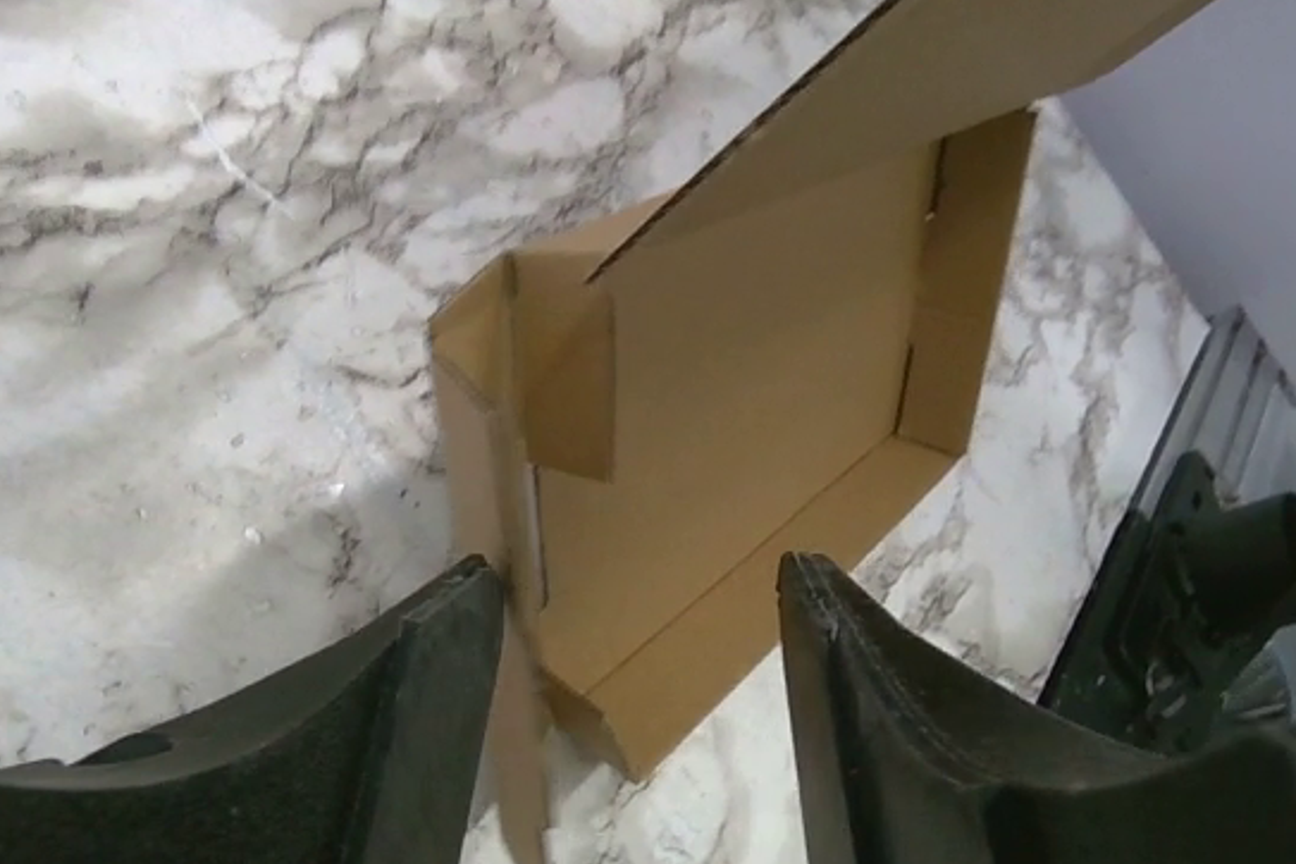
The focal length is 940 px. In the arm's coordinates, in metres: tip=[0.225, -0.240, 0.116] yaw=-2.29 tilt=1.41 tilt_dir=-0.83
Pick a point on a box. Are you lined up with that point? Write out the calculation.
Box: at (714, 380)
Going straight down, the gripper lands at: (400, 709)
Gap right in the picture ~ 0.054 m
Gap up in the picture ~ 0.083 m
Picture right, in the arm's axes = (cos(yaw), sin(yaw)) = (cos(-2.29), sin(-2.29)) = (-0.659, -0.752)
Picture up, in the arm's axes = (-sin(yaw), cos(yaw)) = (0.752, -0.659)
Move = gap right * picture right + gap up * picture up = 0.054 * (-0.659, -0.752) + 0.083 * (0.752, -0.659) = (0.027, -0.095) m
Target = tip + move = (0.225, -0.240) + (0.027, -0.095) = (0.252, -0.335) m
Distance to move = sqrt(0.027**2 + (-0.095)**2) = 0.099 m
Lined up (within 0.02 m)? 0.099 >= 0.02, so no
